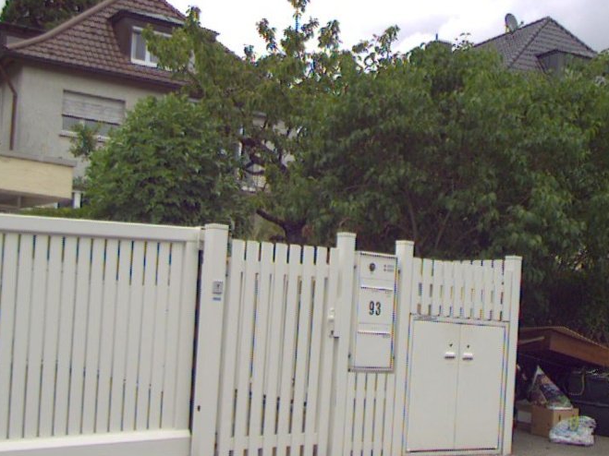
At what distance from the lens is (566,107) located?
9224mm

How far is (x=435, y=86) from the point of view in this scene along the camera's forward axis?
379 inches

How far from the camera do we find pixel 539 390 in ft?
30.5

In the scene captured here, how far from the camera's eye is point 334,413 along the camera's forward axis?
680 centimetres

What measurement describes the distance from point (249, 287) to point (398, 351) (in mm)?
1517

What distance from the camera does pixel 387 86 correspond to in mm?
8721

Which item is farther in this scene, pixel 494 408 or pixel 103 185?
pixel 103 185

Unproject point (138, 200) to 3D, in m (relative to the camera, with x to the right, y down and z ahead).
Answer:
(-2.35, -0.36, 12.73)

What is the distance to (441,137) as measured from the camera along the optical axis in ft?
28.1

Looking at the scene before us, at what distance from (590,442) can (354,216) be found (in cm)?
297

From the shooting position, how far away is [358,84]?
907cm

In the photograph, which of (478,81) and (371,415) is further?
(478,81)

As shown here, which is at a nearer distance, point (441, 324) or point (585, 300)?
point (441, 324)

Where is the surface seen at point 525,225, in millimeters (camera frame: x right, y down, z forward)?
(2172, -17, 9167)

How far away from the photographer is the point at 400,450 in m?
7.19

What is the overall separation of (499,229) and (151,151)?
6.04 meters

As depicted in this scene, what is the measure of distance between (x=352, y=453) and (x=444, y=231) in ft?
11.2

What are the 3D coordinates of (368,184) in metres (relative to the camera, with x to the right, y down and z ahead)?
(0.60, -0.39, 8.75)

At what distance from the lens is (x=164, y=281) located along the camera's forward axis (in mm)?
6130

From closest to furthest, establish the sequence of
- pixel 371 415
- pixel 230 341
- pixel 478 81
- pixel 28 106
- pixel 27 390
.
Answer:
1. pixel 27 390
2. pixel 230 341
3. pixel 371 415
4. pixel 478 81
5. pixel 28 106

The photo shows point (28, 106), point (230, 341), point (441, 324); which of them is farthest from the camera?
point (28, 106)

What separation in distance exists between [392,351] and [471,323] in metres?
0.94

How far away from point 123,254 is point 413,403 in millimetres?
2752
